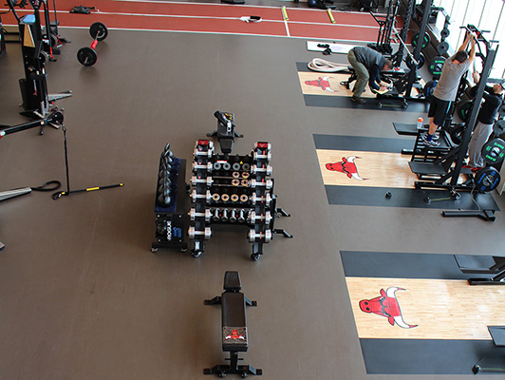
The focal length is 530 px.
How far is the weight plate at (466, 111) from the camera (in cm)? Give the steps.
Endpoints: (468, 99), (463, 122)
Physical size ≈ 39.9 cm
Size in pixels = √((468 - 463)² + (122 - 99)²) = 24 px
Distance = focal length · physical size / size in pixels = 530 · 39.9 / 24 = 881.1 cm
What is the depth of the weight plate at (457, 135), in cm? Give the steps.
Endpoints: (459, 124), (454, 144)
Physical size ≈ 34.9 cm
Size in pixels = √((459 - 454)² + (144 - 124)²) = 21 px
Distance = focal length · physical size / size in pixels = 530 · 34.9 / 21 = 880.8 cm
